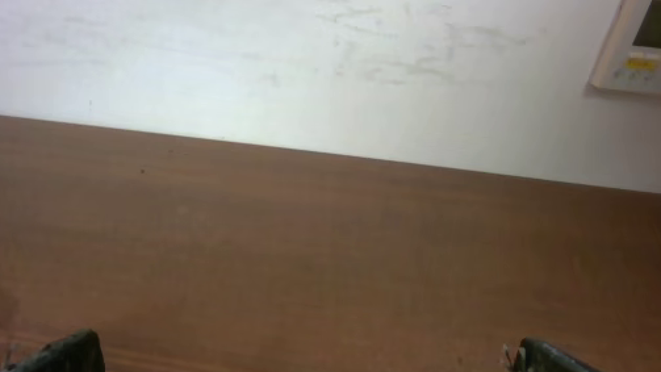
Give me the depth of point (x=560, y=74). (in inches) Roughly 22.7 in
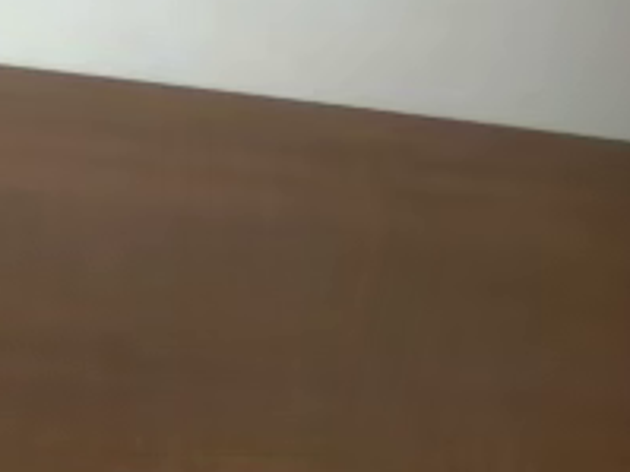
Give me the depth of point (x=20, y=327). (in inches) Roughly 15.4 in
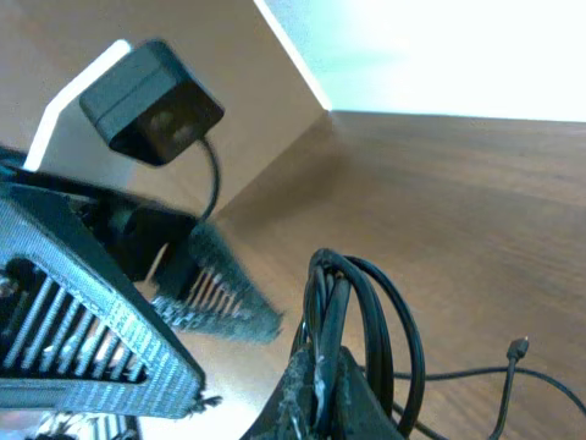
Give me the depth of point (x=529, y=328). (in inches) Roughly 14.4 in
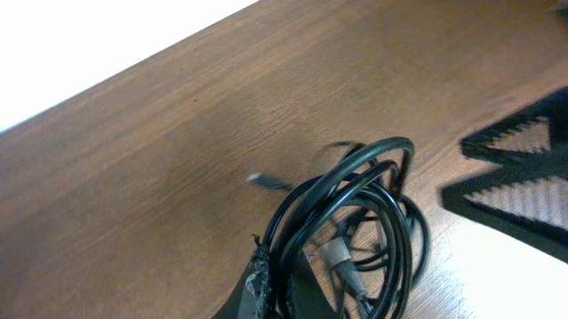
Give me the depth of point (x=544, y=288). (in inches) Roughly 13.6 in
